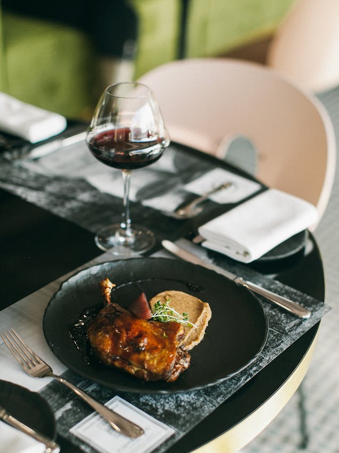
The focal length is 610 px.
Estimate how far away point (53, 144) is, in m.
1.083
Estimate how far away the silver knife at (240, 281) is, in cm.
76.3
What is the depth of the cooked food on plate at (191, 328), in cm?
68.1
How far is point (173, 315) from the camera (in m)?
0.653
